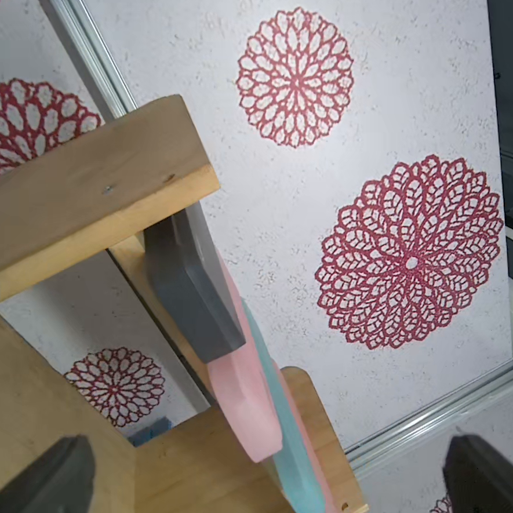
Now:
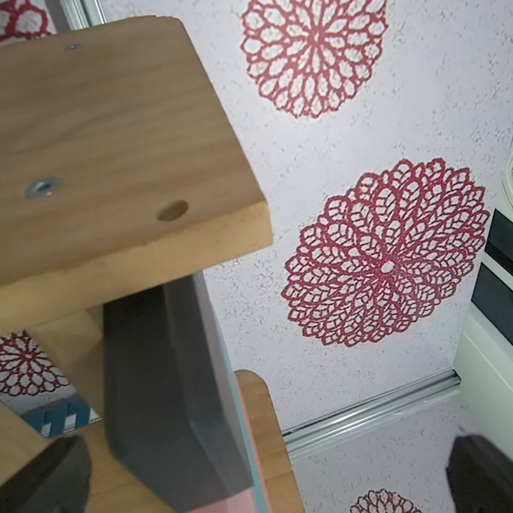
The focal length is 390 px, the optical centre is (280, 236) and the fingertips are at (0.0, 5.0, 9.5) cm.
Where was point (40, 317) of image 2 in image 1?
[112, 240]
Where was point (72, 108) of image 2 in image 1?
[121, 154]
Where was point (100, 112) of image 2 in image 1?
[135, 151]
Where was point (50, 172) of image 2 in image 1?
[112, 182]
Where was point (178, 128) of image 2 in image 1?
[175, 147]
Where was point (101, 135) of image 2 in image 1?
[136, 161]
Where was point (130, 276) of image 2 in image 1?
[153, 211]
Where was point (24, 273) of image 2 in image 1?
[107, 214]
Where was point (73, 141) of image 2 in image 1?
[122, 167]
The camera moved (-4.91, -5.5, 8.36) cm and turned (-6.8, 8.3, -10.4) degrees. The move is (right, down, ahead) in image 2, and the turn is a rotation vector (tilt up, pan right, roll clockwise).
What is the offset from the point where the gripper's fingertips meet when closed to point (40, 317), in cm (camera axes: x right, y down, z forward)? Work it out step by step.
In image 1: (112, 240)
Lens distortion: small
With the camera's turn undone = (112, 240) rotated by (6.8, -8.3, 10.4) degrees = (45, 154)
Shift in y = 154 − 317 = -163 px
Pixels from centre = 154 − 236 = -82 px
Depth = (focal length × move down − pixels from centre × move ahead) ÷ shift = (390 × (-5.5) − (-82) × 8.36) ÷ (-163) = (-2145 − (-685.52)) ÷ (-163) = -1459.48 ÷ (-163) = 9.0 cm
Right of the camera ≈ -5.6 cm
Down from the camera ≈ 1.7 cm
From the fingertips = (right, down, depth) − fingertips = (-5.6, 1.7, 9.0) − (0.0, 5.0, 9.5) = (-5.6, -3.3, -0.5) cm
Would closing now pinch that exact spot? no
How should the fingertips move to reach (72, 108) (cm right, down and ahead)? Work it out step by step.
In image 1: (121, 154)
Lens distortion: small
With the camera's turn undone = (121, 154) rotated by (6.8, -8.3, 10.4) degrees = (67, 60)
Shift in y = 60 − 108 = -48 px
Pixels from centre = 60 − 236 = -176 px
Depth = (focal length × move down − pixels from centre × move ahead) ÷ shift = (390 × (-5.5) − (-176) × 8.36) ÷ (-48) = (-2145 − (-1471.36)) ÷ (-48) = -673.64 ÷ (-48) = 14.0 cm
Right of the camera ≈ -7.4 cm
Down from the camera ≈ -4.3 cm
From the fingertips = (right, down, depth) − fingertips = (-7.4, -4.3, 14.0) − (0.0, 5.0, 9.5) = (-7.4, -9.3, 4.5) cm
Would closing now pinch that exact spot? no
